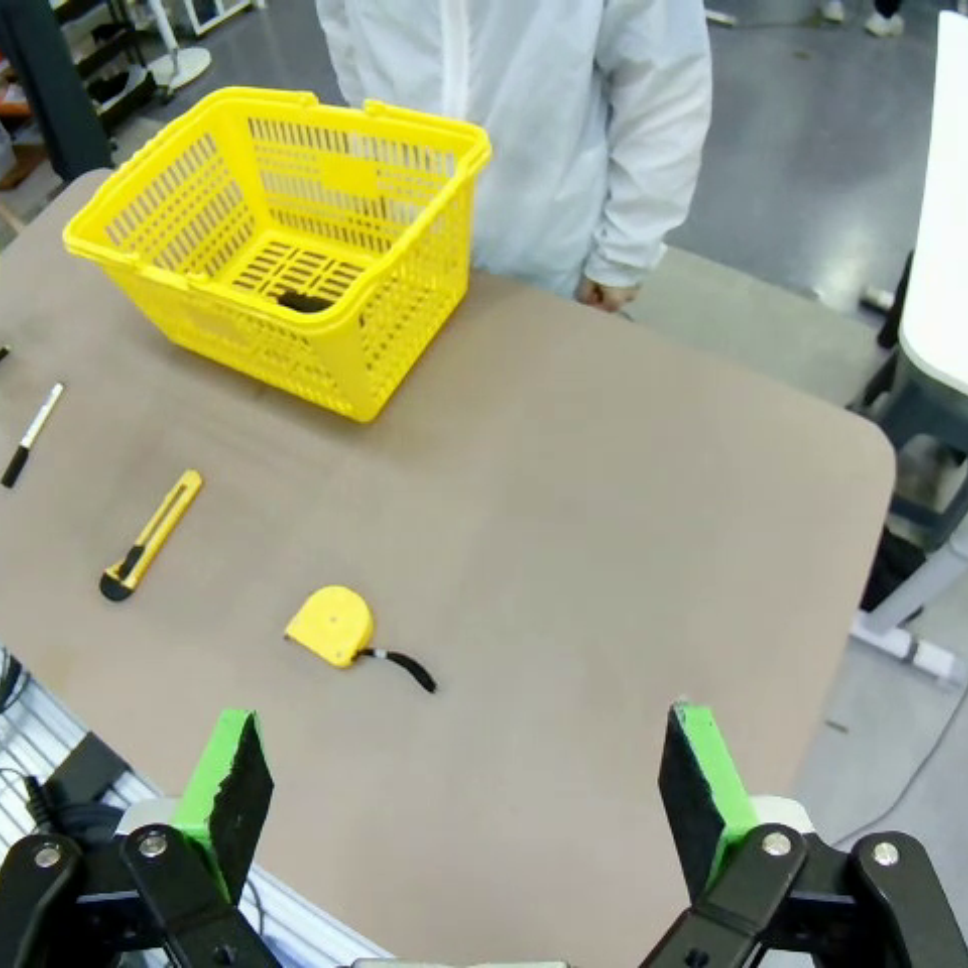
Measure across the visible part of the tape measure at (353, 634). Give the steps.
Physical size ≈ 12.2 cm
Edge pixels: (305, 604), (435, 686)
Size in pixels = sqrt((435 - 305)^2 + (686 - 604)^2) = 154 px
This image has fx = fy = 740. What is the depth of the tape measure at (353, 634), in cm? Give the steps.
Distance from the camera = focal length * physical size / size in pixels = 740 * 12.2 / 154 = 58.6 cm
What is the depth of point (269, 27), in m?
2.900
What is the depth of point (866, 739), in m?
1.307
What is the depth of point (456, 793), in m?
0.516
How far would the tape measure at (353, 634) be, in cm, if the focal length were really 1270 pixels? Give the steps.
Distance from the camera = focal length * physical size / size in pixels = 1270 * 12.2 / 154 = 100.6 cm
